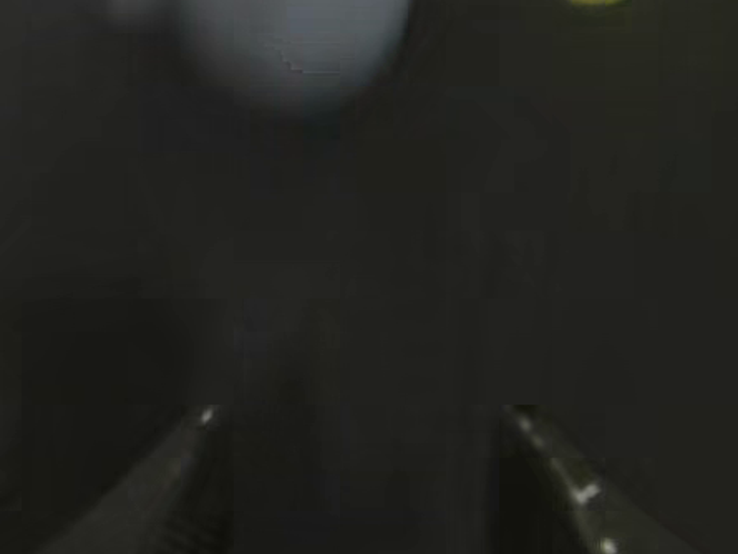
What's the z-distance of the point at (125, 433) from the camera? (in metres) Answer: 0.243 metres
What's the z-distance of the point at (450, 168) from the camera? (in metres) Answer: 0.282 metres
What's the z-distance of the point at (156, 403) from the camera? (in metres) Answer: 0.247 metres
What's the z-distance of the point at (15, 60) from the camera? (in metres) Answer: 0.296 metres
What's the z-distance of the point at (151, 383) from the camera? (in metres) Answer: 0.249 metres
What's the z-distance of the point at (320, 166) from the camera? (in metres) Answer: 0.281 metres
